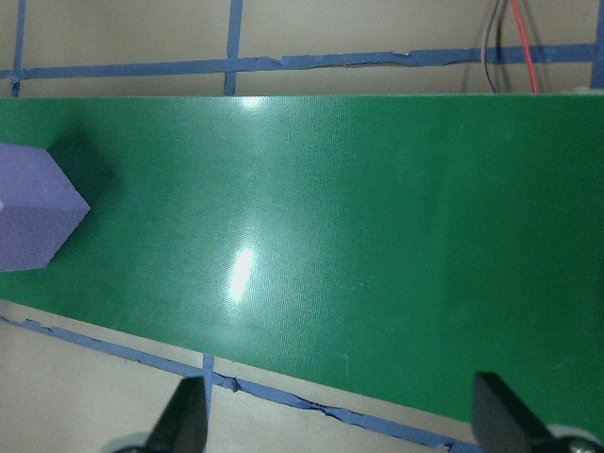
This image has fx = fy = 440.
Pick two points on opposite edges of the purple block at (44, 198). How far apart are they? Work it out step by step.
True size ≈ 7.9 cm
Edge pixels: (44, 150), (44, 265)
Size in pixels = 265 − 150 = 115 px
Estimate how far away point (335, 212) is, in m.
0.225
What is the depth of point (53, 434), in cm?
41.6
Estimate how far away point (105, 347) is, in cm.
38.6
